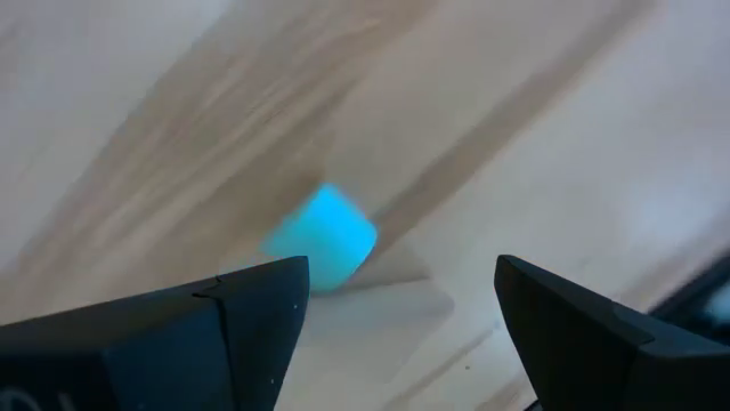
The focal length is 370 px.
Measure the light cyan cube near <325, 238> to the point at <594, 325>, straight line. Answer: 9.5 centimetres
Need depth of the light cyan cube near <325, 238> from the camera. Answer: 14.1 centimetres
distance camera the point at <651, 75> Answer: 16.2 centimetres
Estimate the camera's range to the point at <594, 325>. Answer: 6.6 centimetres
I'd like the distance from the camera to the point at <403, 159>. Answer: 15.3 centimetres
How far is the point at <432, 41> from where the picture was taken? Answer: 14.1 centimetres
How far does the point at <319, 359> lie from the point of view of this shot? Answer: 17.5 centimetres
So how far away from us is the point at <121, 242> in this picture? Answer: 14.2 centimetres
